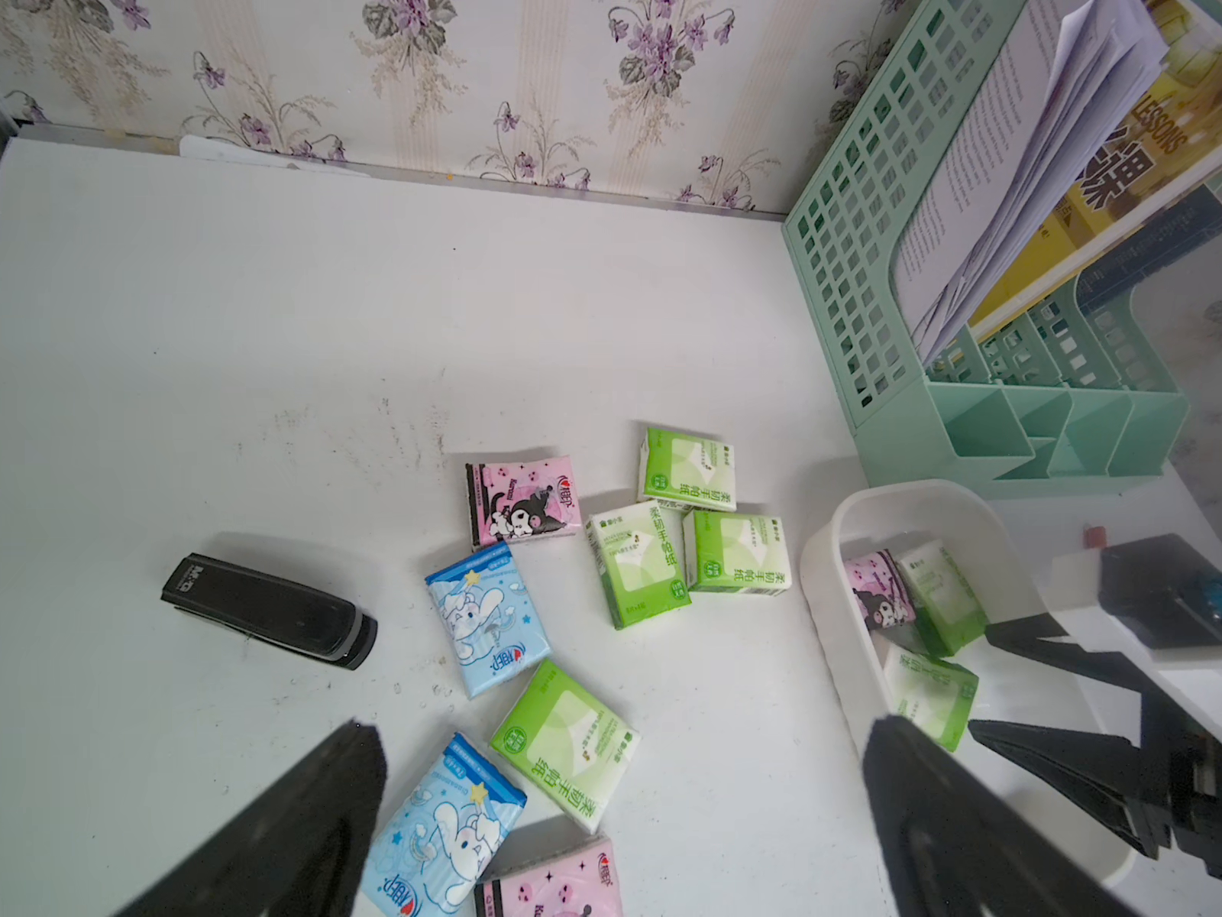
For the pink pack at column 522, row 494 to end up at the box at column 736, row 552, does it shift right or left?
Right
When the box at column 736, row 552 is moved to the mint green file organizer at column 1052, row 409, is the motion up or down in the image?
Up
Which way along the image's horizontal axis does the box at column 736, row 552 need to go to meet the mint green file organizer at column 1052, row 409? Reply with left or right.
Right
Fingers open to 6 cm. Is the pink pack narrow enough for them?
Yes
